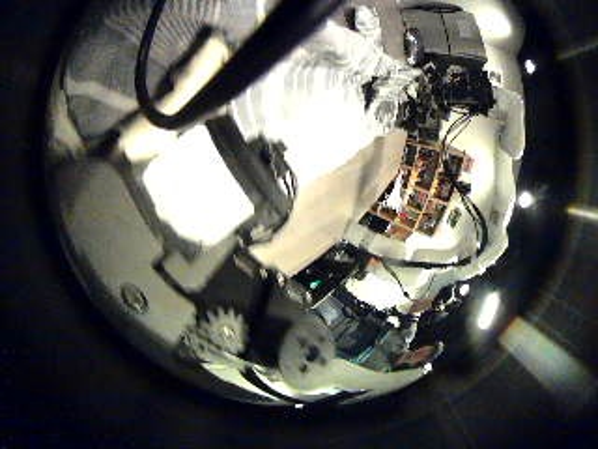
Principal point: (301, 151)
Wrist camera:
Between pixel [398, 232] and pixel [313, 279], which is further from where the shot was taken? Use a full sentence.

Of pixel [313, 279] and pixel [398, 232], the one with the larger depth is pixel [398, 232].

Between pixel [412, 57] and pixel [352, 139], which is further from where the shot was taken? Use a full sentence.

Of pixel [352, 139] and pixel [412, 57], the one with the larger depth is pixel [412, 57].

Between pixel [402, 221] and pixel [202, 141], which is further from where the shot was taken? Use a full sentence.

Of pixel [202, 141] and pixel [402, 221], the one with the larger depth is pixel [402, 221].

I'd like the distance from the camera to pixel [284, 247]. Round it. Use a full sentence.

Looking through the camera, pixel [284, 247] is about 0.24 meters away.

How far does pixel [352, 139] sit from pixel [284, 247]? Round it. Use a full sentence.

Taking depth into account, pixel [284, 247] and pixel [352, 139] are 0.25 meters apart.

